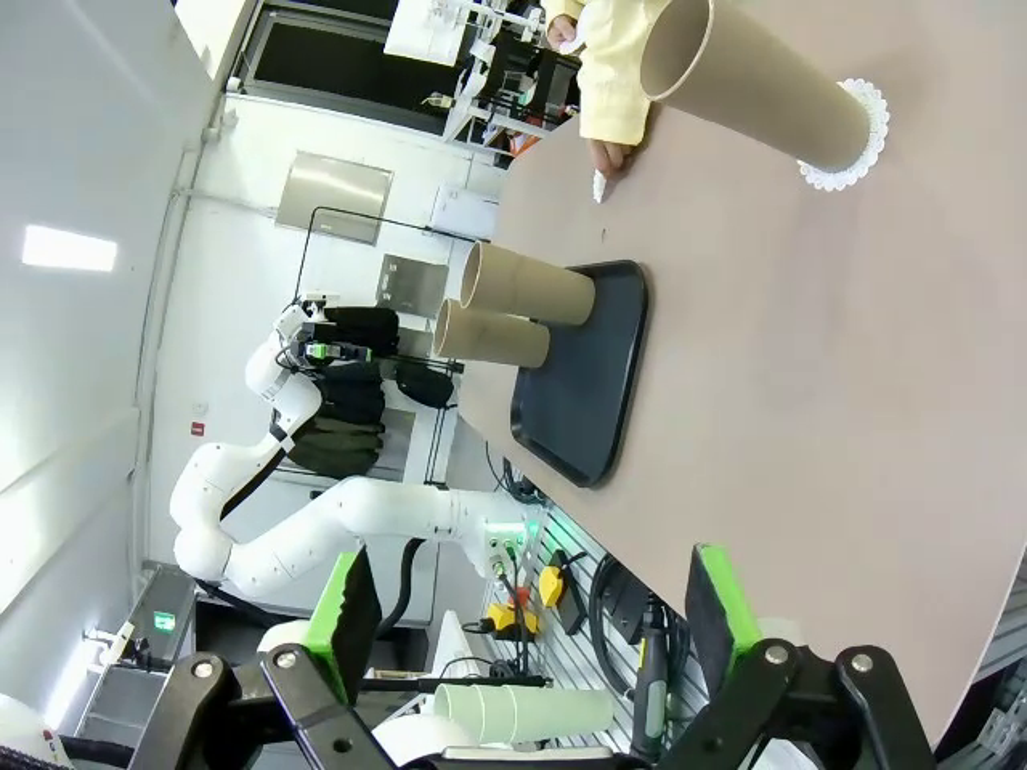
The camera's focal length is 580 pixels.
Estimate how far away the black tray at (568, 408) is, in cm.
73.9
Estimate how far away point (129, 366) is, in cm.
336.2
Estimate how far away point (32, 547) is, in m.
2.097
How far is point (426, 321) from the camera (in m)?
4.487
